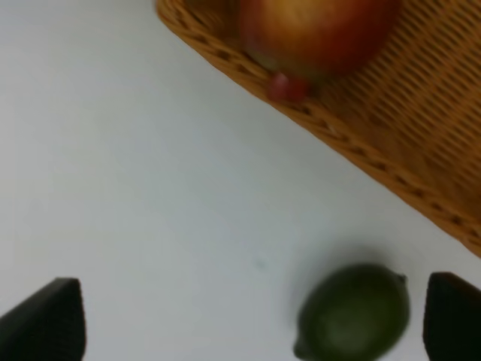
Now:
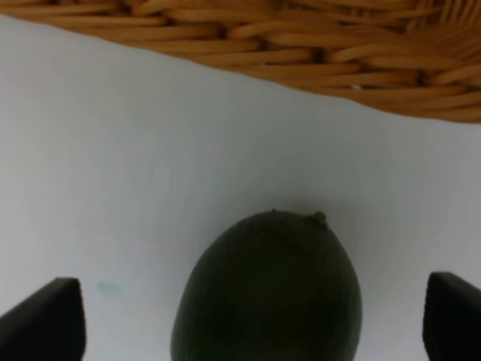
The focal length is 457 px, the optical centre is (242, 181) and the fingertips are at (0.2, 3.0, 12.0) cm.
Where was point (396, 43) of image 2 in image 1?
out of view
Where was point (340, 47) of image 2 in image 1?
[467, 220]
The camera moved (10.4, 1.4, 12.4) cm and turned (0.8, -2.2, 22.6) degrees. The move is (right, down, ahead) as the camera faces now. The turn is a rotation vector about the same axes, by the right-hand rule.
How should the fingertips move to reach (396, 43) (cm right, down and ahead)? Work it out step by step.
In image 1: out of view, so can't triangulate
Depth: about 17.0 cm
Right of the camera = (x - centre x) * depth / focal length = (396 - 242) * 17.0 / 457 = 5.7 cm
Down from the camera = (y - centre y) * depth / focal length = (43 - 181) * 17.0 / 457 = -5.1 cm
Offset = (right, down, depth) - fingertips = (5.7, -5.1, 17.0) - (0.2, 3.0, 12.0) = (5.5, -8.1, 5.0) cm
Would the fingertips close on that exact spot? no
